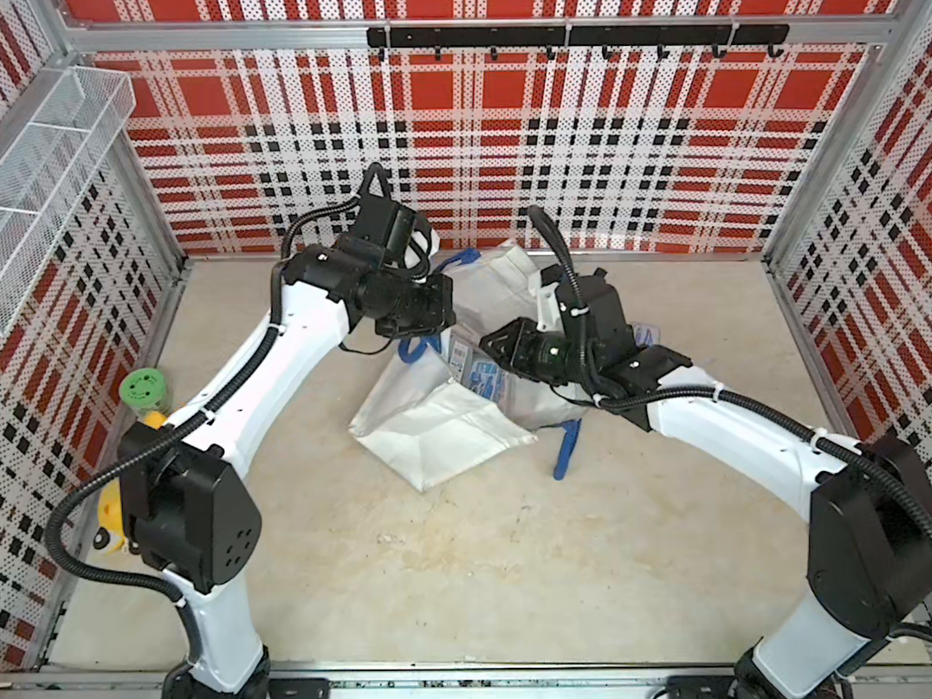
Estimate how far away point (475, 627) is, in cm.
81.4
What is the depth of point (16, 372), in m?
0.83
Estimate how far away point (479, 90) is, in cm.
101.4
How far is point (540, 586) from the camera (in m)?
0.85
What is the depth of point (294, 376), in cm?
54.7
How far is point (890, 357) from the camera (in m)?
0.96
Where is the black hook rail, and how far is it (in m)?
(493, 37), 0.890 m
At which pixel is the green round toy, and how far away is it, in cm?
(144, 388), 99.5 cm
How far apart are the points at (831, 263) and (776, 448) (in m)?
0.74
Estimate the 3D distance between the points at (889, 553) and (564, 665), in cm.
46.7
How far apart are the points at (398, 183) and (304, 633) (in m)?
0.74
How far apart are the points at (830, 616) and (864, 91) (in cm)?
81.4
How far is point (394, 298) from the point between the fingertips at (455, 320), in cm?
16.3
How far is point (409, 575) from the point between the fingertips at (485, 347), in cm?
32.5
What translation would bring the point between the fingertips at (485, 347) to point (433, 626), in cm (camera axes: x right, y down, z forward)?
-6.9, 35.9, -3.8
